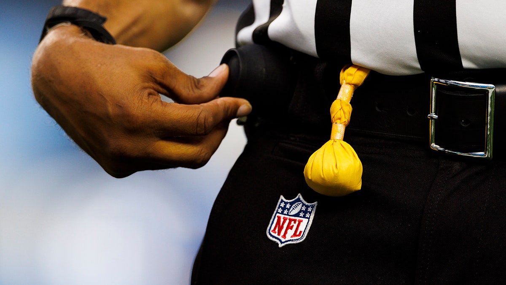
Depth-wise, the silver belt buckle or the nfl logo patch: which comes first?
Pretty sure it's the silver belt buckle.
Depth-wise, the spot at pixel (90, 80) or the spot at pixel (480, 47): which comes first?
Pretty sure it's the spot at pixel (480, 47).
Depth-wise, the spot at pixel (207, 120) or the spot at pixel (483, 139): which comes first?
Pretty sure it's the spot at pixel (483, 139).
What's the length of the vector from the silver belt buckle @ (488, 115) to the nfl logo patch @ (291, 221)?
Around 178 millimetres.
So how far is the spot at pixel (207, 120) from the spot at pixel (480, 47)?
Estimated: 231 millimetres.
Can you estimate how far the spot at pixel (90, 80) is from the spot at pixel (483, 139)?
About 309 millimetres, straight-line.
